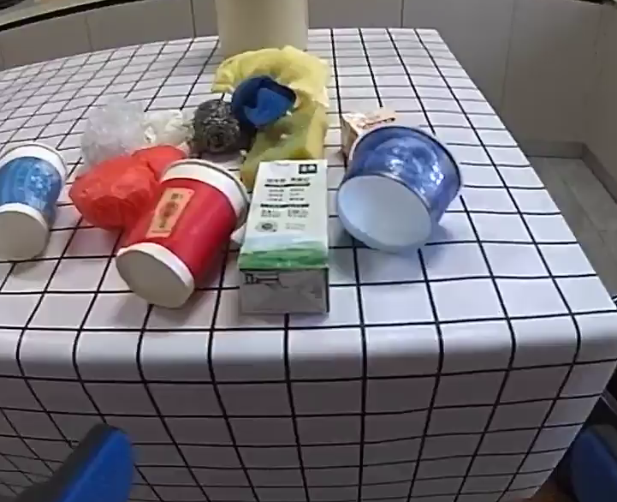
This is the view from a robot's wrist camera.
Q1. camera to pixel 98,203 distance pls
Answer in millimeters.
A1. 359 mm

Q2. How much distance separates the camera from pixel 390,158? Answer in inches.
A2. 12.7 in

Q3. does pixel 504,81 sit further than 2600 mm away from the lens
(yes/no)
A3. no

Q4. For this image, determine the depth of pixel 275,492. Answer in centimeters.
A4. 40.1 cm

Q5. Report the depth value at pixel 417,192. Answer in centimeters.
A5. 31.4 cm

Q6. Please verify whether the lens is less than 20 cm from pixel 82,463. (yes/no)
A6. yes

